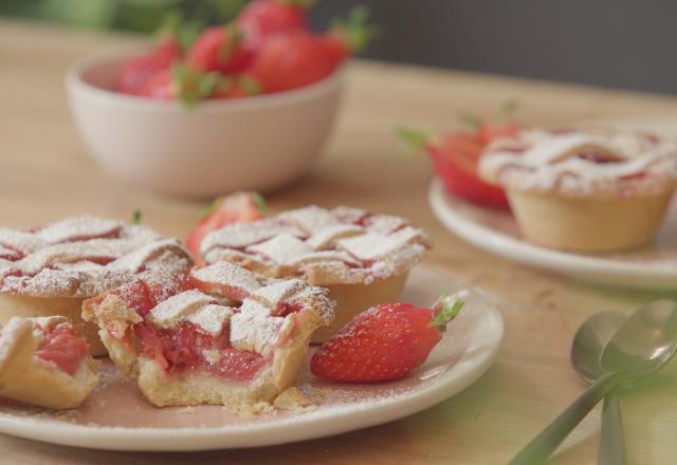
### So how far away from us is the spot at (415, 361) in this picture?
19.4 inches

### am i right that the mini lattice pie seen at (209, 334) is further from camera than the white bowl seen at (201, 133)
no

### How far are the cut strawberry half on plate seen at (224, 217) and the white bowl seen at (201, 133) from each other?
3.4 inches

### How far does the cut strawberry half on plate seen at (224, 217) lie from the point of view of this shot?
23.2 inches

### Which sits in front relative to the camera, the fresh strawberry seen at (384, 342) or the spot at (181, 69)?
the fresh strawberry seen at (384, 342)

